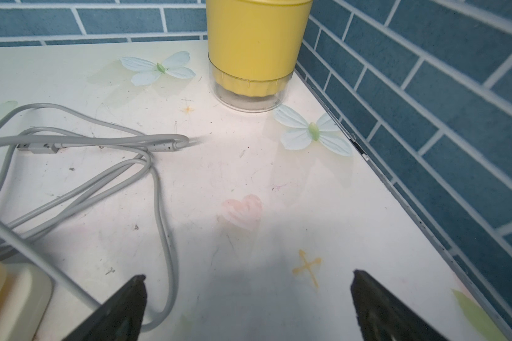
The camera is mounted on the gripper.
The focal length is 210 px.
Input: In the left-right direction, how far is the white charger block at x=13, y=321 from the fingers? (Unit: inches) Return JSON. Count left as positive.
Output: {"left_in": 4.7}
